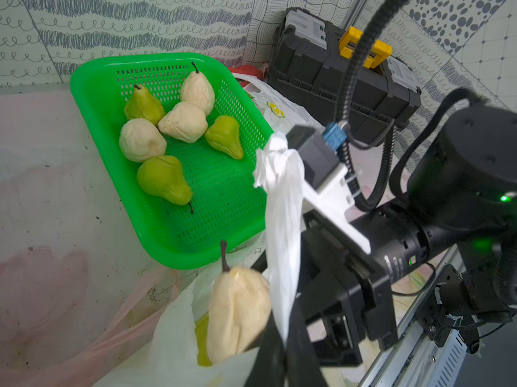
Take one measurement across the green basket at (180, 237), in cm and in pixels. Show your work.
Physical span ≈ 26.6 cm
Edges: (111, 179), (259, 111)
Span in pixels = √((259 − 111)² + (179 − 111)²) = 163 px
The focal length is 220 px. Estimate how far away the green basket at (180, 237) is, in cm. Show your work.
Depth = focal length × physical span ÷ span in pixels = 220 × 26.6 ÷ 163 = 35.9 cm
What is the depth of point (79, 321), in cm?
28.2
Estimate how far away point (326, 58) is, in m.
0.50
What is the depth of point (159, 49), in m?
0.50
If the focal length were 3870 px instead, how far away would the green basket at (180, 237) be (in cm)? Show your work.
Depth = focal length × physical span ÷ span in pixels = 3870 × 26.6 ÷ 163 = 631.5 cm
